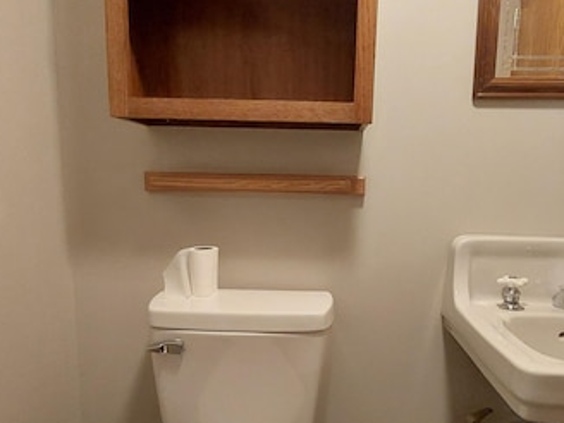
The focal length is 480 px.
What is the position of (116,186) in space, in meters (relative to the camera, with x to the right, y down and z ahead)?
(-0.39, -0.05, 1.22)

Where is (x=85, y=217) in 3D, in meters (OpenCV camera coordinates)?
(-0.47, 0.02, 1.24)

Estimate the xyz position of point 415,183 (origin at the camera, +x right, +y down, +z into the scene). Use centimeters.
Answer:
(32, -6, 113)

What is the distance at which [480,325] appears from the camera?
89cm

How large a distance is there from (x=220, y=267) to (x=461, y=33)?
0.79 metres

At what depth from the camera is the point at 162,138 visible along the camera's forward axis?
1201 mm

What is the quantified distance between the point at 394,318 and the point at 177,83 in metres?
0.77

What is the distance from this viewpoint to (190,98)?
3.69 ft

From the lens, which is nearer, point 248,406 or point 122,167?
point 248,406

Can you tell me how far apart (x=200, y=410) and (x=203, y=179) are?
0.52m

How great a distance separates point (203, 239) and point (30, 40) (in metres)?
0.55

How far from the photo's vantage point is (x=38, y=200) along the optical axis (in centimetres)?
112

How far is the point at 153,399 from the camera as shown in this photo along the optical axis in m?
1.26

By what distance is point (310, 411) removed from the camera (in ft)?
3.37

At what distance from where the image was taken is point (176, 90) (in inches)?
46.8

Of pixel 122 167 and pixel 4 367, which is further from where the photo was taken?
pixel 122 167

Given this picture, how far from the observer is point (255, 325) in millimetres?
1005

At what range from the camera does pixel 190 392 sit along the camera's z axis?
1.03 metres

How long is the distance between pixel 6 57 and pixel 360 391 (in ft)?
3.51

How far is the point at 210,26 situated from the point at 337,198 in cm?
49
